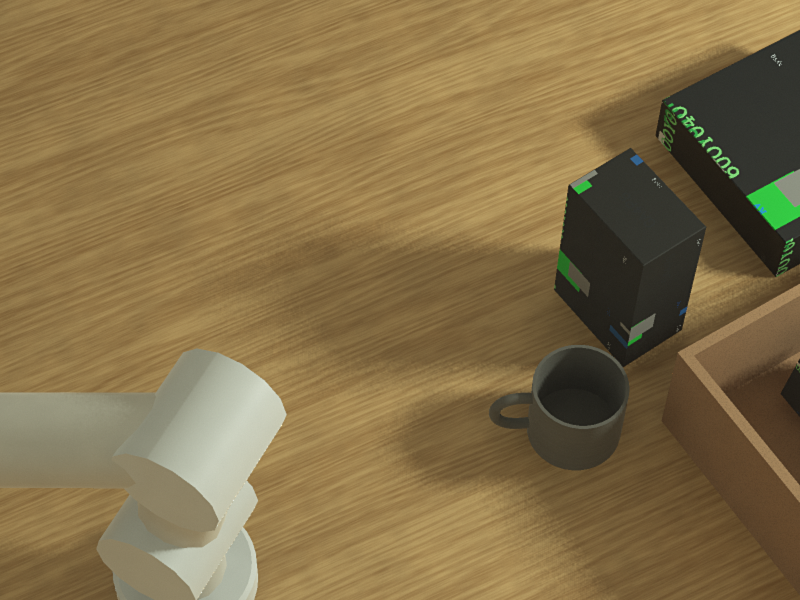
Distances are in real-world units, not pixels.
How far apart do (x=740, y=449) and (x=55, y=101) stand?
0.767 metres

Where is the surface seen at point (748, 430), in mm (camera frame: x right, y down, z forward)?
(291, 109, 1798)

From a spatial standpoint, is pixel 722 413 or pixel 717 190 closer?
pixel 722 413

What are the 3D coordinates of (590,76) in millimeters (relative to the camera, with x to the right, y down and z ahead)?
(190, -223, 2148)

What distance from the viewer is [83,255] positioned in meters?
2.025

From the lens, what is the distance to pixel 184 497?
61.59 inches

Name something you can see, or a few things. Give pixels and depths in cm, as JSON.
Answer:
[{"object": "box", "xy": [627, 256], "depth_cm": 184.1}]

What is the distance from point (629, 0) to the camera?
2.201m

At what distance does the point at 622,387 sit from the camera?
1887 mm

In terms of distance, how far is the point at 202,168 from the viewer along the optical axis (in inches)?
81.93

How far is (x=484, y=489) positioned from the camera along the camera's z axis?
1899 mm

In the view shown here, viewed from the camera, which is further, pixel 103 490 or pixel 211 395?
pixel 103 490

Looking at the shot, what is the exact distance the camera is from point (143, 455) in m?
1.545

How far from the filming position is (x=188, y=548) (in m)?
1.704

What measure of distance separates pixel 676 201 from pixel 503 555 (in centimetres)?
34.1

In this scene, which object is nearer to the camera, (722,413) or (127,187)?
(722,413)

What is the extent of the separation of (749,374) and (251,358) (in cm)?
45.2

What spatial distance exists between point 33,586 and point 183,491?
0.344 m
